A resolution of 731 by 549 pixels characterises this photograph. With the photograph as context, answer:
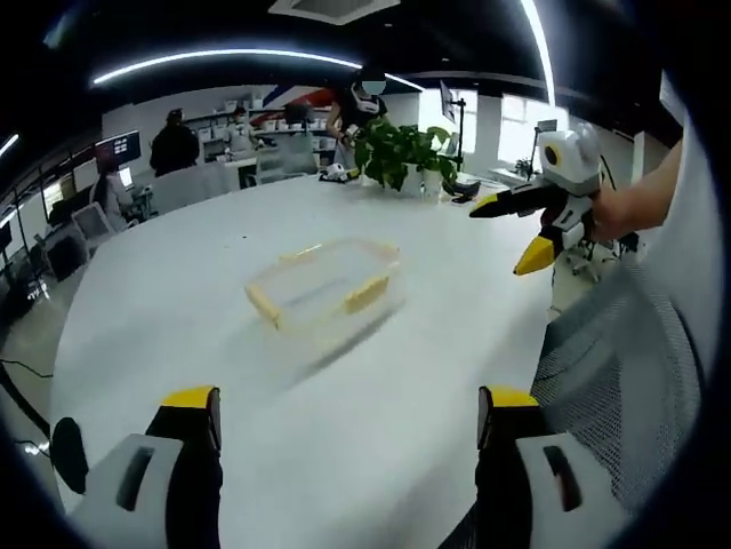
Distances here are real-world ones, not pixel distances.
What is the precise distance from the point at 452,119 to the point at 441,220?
6.985 feet

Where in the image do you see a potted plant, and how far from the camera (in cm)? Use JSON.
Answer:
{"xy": [400, 149], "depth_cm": 70.4}

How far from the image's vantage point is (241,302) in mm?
317

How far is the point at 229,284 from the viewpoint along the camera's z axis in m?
0.353

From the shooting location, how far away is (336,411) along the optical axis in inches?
7.67

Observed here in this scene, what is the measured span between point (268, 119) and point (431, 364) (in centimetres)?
519.8

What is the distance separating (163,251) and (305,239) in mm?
383

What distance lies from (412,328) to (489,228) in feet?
1.622

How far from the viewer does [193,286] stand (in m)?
0.344

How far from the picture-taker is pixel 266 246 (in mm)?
469

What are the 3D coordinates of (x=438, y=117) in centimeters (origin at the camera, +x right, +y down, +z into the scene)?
(177.5, -366.3, 446.8)

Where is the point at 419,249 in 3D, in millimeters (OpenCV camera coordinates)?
(118, -55, 474)

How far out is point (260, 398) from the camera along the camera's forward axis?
0.646 ft

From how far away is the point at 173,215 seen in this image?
73.3cm

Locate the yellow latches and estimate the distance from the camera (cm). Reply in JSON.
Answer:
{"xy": [368, 293], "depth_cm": 24.2}

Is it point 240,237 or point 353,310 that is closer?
point 353,310

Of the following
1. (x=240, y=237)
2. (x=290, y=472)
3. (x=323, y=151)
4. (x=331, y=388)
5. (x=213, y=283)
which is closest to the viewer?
(x=290, y=472)

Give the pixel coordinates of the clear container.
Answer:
[326, 292]

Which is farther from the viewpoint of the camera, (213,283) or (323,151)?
(323,151)

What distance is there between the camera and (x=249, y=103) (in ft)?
11.478
